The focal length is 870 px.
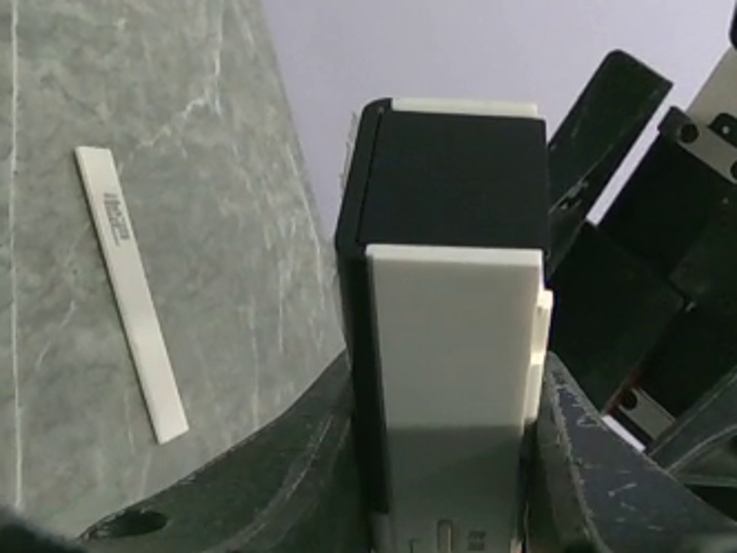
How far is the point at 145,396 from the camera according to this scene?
446 millimetres

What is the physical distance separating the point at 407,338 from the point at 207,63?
58.6 centimetres

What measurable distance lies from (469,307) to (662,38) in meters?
0.756

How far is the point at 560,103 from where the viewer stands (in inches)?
31.32

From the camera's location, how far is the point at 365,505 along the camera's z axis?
0.114m

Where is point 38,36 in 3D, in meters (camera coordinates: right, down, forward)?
(-0.158, -0.117, 0.445)

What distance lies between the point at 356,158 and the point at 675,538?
5.6cm

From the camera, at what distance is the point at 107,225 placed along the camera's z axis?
0.451 metres

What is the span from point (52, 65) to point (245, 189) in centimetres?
21.9

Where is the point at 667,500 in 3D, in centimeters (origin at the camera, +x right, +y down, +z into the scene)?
(2.9, 2.2, 8.1)

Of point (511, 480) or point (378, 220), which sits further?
point (511, 480)

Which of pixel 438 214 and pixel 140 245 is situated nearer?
pixel 438 214

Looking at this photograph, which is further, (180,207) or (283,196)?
(283,196)

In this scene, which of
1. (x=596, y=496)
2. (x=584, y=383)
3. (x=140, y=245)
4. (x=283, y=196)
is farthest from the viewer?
(x=283, y=196)

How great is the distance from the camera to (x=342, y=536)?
0.319 ft

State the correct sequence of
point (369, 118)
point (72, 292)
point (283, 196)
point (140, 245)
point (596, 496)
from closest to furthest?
point (596, 496) < point (369, 118) < point (72, 292) < point (140, 245) < point (283, 196)

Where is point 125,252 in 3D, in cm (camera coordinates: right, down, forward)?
(-12.1, -1.3, 46.0)

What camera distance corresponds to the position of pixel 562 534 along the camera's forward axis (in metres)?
0.074

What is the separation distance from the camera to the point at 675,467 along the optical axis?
0.199 metres

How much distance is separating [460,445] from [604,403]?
0.158 m

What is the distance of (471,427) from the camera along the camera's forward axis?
0.113 metres

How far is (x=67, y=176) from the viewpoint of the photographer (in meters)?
0.436

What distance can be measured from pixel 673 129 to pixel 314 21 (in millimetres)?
645
